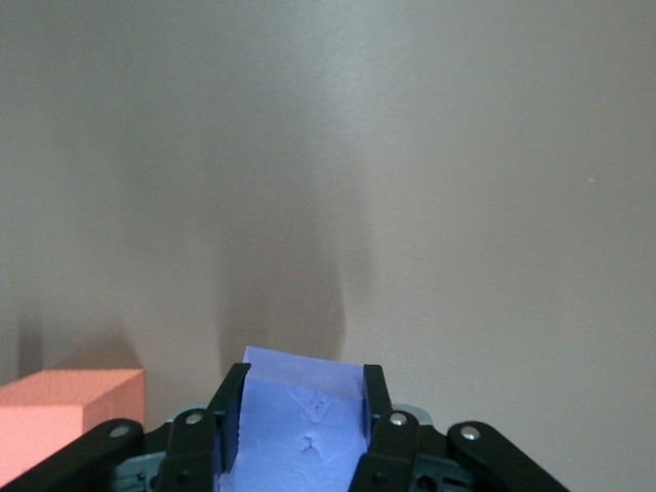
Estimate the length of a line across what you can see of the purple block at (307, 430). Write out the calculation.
Actual size ≈ 4.3 cm
Endpoints: (240, 419), (364, 441)
Apparent size = √((364 − 240)² + (441 − 419)²) = 126 px
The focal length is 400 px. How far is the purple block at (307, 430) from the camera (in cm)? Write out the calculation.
Distance = focal length × actual size / apparent size = 400 × 4.3 / 126 = 13.7 cm
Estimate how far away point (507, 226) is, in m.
0.242
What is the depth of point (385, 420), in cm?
11.6
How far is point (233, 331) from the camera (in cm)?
23.5
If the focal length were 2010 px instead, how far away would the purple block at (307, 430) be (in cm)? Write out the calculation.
Distance = focal length × actual size / apparent size = 2010 × 4.3 / 126 = 68.6 cm
